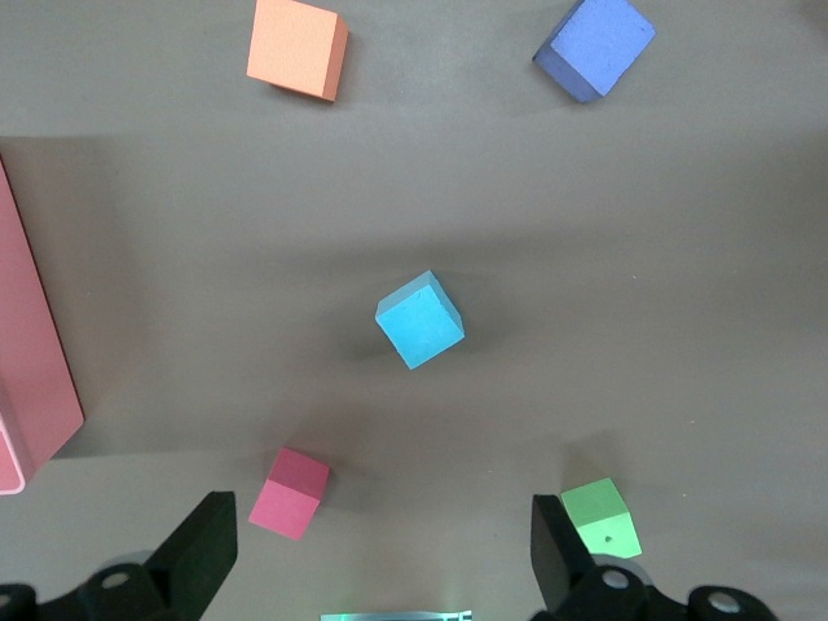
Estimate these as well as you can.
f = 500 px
To close the sideways distance to the green cube seen at (599, 514), should the arm shift right or left as seen by the wrist camera?

right

After releasing the green cube seen at (599, 514), which way in the camera image should the wrist move to get to the red block seen at (289, 501), right or left?

left

Between the blue block seen at (602, 35) and the red block seen at (289, 501), which would min() with key set to pixel x return, the blue block seen at (602, 35) or the red block seen at (289, 501)?

the red block

Suppose two copies of the blue block seen at (602, 35) slid sideways at the same speed in opposite directions. Which way, left or right, is the one that exits the photo last going?

left

